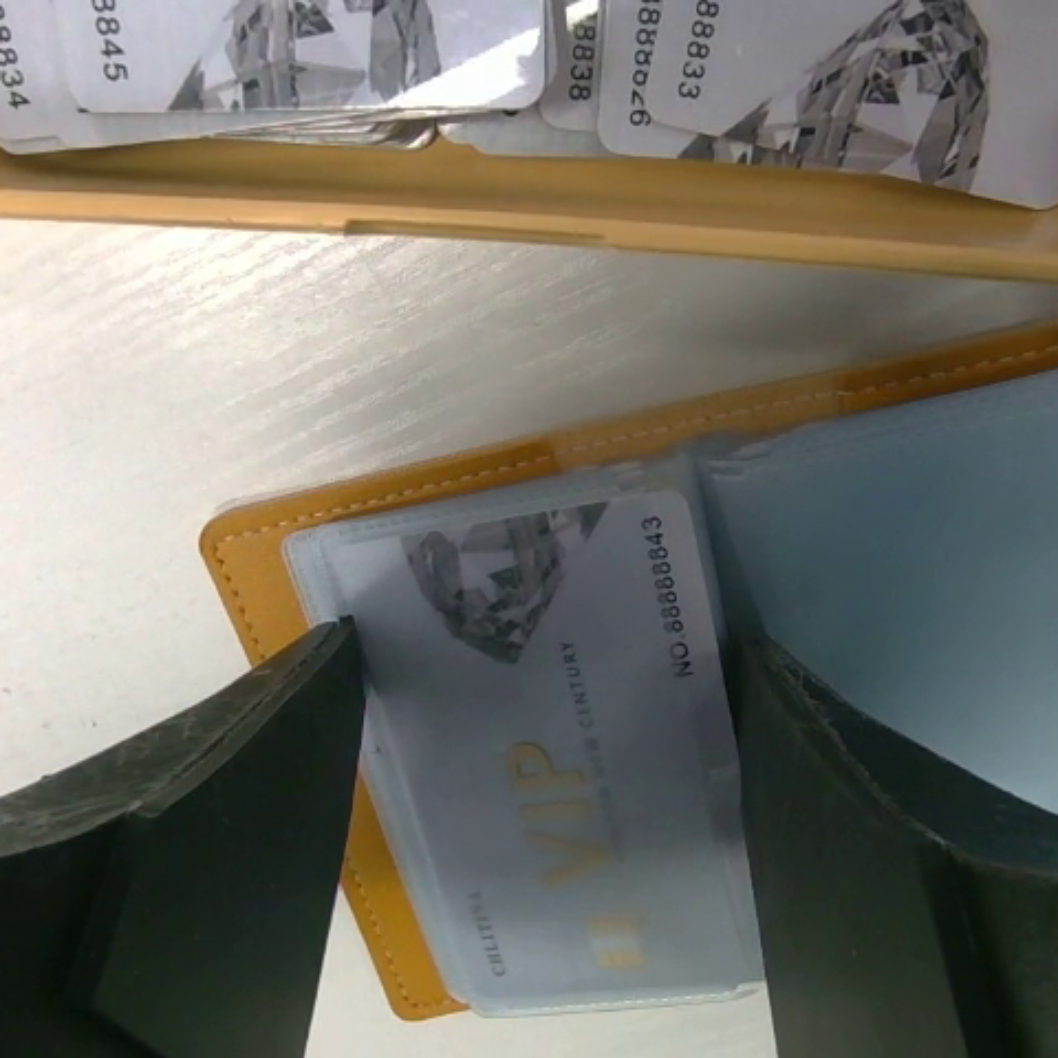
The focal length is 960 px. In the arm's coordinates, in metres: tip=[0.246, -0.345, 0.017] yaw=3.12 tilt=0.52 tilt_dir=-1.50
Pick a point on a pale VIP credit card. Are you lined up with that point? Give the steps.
Pale VIP credit card: at (547, 739)
Spot straight below the gripper: (553, 646)
Gap right in the image ≈ -0.001 m
Gap up in the image ≈ -0.014 m
Image right, in the arm's axes = (cos(yaw), sin(yaw)) = (cos(3.12), sin(3.12)) = (-1.000, 0.022)
Image up, in the arm's axes = (-sin(yaw), cos(yaw)) = (-0.022, -1.000)
Move = gap right * image right + gap up * image up = -0.001 * (-1.000, 0.022) + (-0.014) * (-0.022, -1.000) = (0.001, 0.014) m
Target = tip + move = (0.246, -0.345) + (0.001, 0.014) = (0.247, -0.331) m
Length of the move = sqrt(0.001^2 + 0.014^2) = 0.014 m
Lined up (within 0.02 m)? 0.014 < 0.02, so yes
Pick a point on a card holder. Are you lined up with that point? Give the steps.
Card holder: at (243, 538)
Spot straight below the gripper: (553, 646)
Gap right in the image ≈ -0.050 m
Gap up in the image ≈ 0.015 m
Image right, in the arm's axes = (cos(yaw), sin(yaw)) = (cos(3.12), sin(3.12)) = (-1.000, 0.022)
Image up, in the arm's axes = (-sin(yaw), cos(yaw)) = (-0.022, -1.000)
Move = gap right * image right + gap up * image up = -0.050 * (-1.000, 0.022) + 0.015 * (-0.022, -1.000) = (0.050, -0.016) m
Target = tip + move = (0.246, -0.345) + (0.050, -0.016) = (0.296, -0.361) m
Length of the move = sqrt(0.050^2 + (-0.016)^2) = 0.052 m
Lined up (within 0.02 m)? 0.052 >= 0.02, so no
